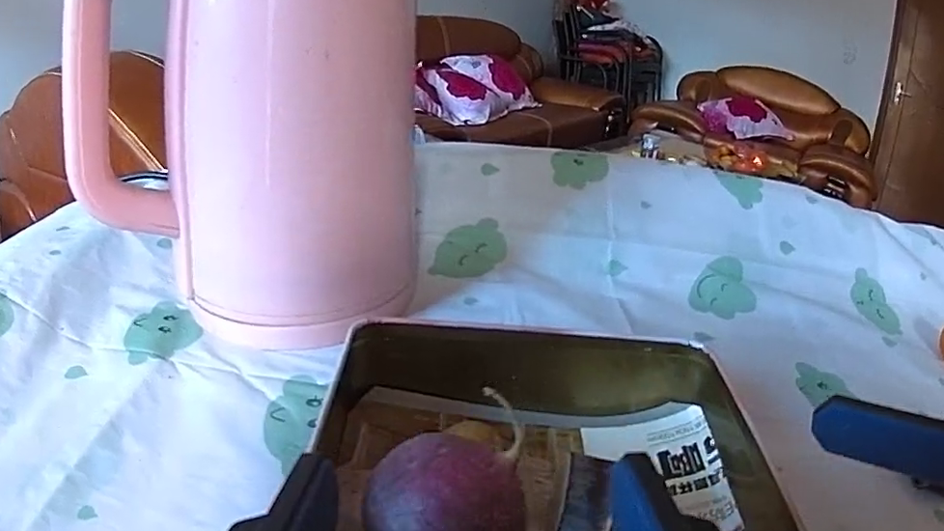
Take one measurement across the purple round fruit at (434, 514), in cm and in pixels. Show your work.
True size ≈ 4.7 cm
Endpoints: (362, 514), (524, 514)
Size in pixels = 524 − 362 = 162 px
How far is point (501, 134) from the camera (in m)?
2.543
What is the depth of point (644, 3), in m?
3.952
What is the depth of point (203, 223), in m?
0.269
